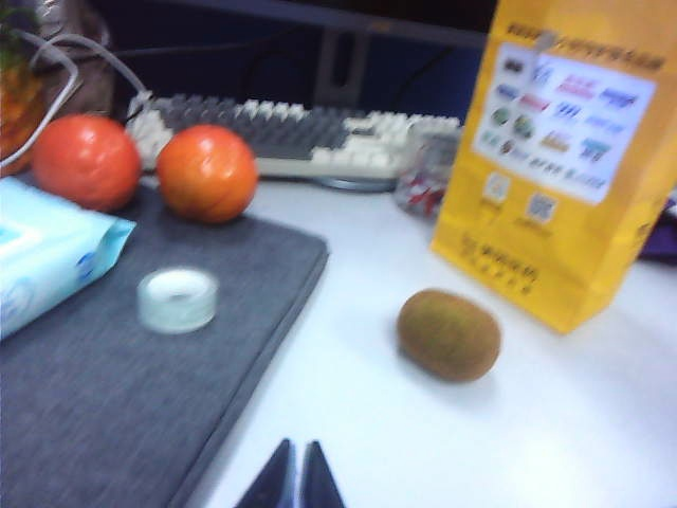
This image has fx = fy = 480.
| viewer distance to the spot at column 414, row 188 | 539 mm |
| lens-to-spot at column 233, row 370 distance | 278 mm |
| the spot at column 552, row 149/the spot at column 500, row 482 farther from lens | the spot at column 552, row 149 |
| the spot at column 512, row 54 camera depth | 363 mm |
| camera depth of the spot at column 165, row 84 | 600 mm |
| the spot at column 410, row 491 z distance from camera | 257 mm |
